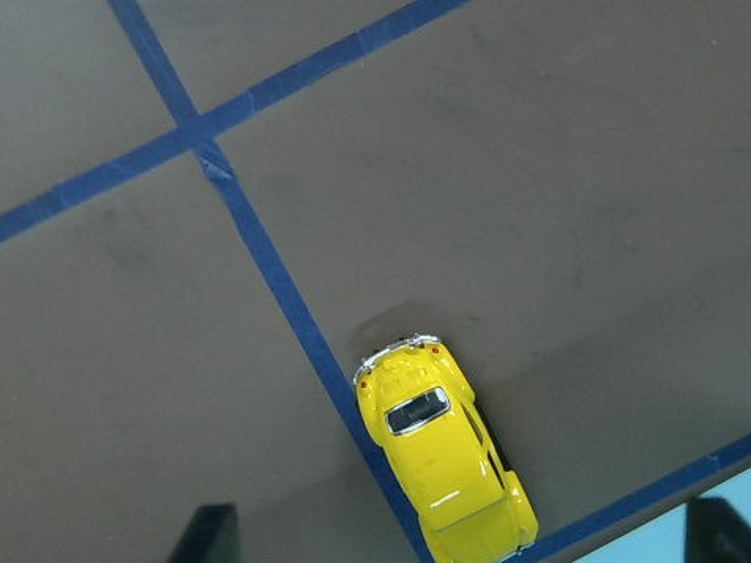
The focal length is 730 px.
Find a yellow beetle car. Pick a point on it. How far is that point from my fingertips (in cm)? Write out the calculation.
Where the fingertips would meet: pixel (456, 516), depth: about 16.0 cm
Yellow beetle car: pixel (422, 417), depth: about 29.0 cm
Ahead = object depth - fingertip depth = 29.0 - 16.0 = 13.0 cm
Right of the fingertips: about -0.4 cm
Down from the fingertips: about 0.7 cm
Total distance = sqrt(ahead^2 + right^2 + down^2) = sqrt(13.0^2 + (-0.4)^2 + 0.7^2) = 13.0 cm
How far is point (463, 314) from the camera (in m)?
0.319
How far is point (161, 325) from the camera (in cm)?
31.1
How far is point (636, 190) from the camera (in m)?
0.312
